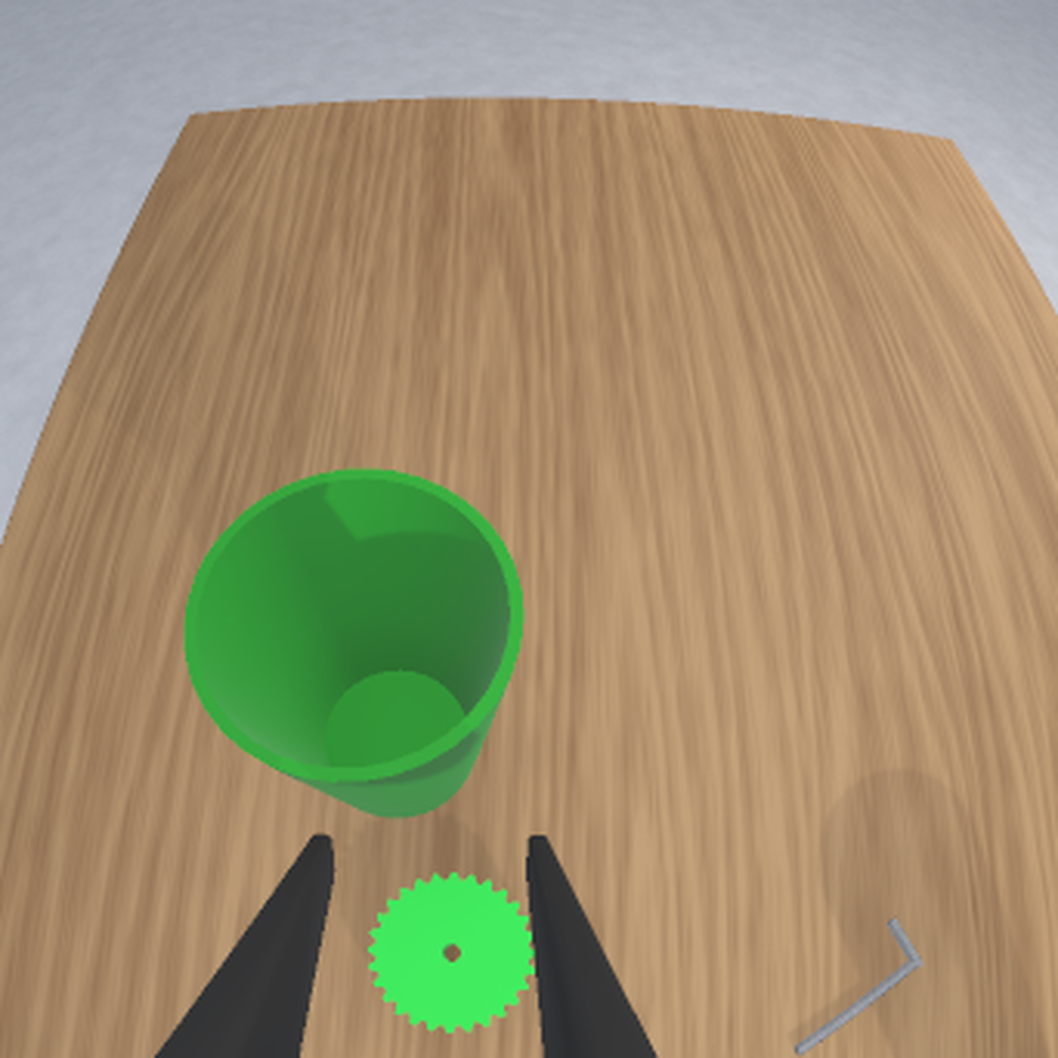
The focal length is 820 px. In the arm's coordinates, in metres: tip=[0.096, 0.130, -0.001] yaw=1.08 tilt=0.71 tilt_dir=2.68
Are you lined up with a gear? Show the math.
Gear: pixel (453, 923)
Spot straight below the gripper: (447, 889)
Offset right in the image: about 0.001 m
Offset up in the image: about -0.011 m
Image right, in the arm's axes = (cos(yaw), sin(yaw)) = (cos(1.08), sin(1.08)) = (0.471, 0.882)
Image up, in the arm's axes = (-sin(yaw), cos(yaw)) = (-0.882, 0.471)
Move = offset right * image right + offset up * image up = 0.001 * (0.471, 0.882) + (-0.011) * (-0.882, 0.471) = (0.010, -0.004) m
New position = tip + move = (0.096, 0.130) + (0.010, -0.004) = (0.106, 0.126) m
Distance to move = sqrt(0.010^2 + (-0.004)^2) = 0.011 m
Lined up (within 0.02 m)? 0.011 < 0.02, so yes
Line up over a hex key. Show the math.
Hex key: pixel (873, 994)
Spot straight below the gripper: (447, 889)
Offset right in the image: about 0.135 m
Offset up in the image: about -0.047 m
Image right, in the arm's axes = (cos(yaw), sin(yaw)) = (cos(1.08), sin(1.08)) = (0.471, 0.882)
Image up, in the arm's axes = (-sin(yaw), cos(yaw)) = (-0.882, 0.471)
Move = offset right * image right + offset up * image up = 0.135 * (0.471, 0.882) + (-0.047) * (-0.882, 0.471) = (0.105, 0.097) m
New position = tip + move = (0.096, 0.130) + (0.105, 0.097) = (0.201, 0.227) m
Distance to move = sqrt(0.105^2 + 0.097^2) = 0.143 m
Lined up before moving (within 0.02 m)? 0.143 >= 0.02, so no
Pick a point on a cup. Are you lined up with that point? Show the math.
Cup: pixel (357, 635)
Spot straight below the gripper: (447, 889)
Offset right in the image: about -0.027 m
Offset up in the image: about 0.076 m
Image right, in the arm's axes = (cos(yaw), sin(yaw)) = (cos(1.08), sin(1.08)) = (0.471, 0.882)
Image up, in the arm's axes = (-sin(yaw), cos(yaw)) = (-0.882, 0.471)
Move = offset right * image right + offset up * image up = -0.027 * (0.471, 0.882) + 0.076 * (-0.882, 0.471) = (-0.080, 0.012) m
New position = tip + move = (0.096, 0.130) + (-0.080, 0.012) = (0.016, 0.142) m
Distance to move = sqrt((-0.080)^2 + 0.012^2) = 0.081 m
Lined up (within 0.02 m)? 0.081 >= 0.02, so no
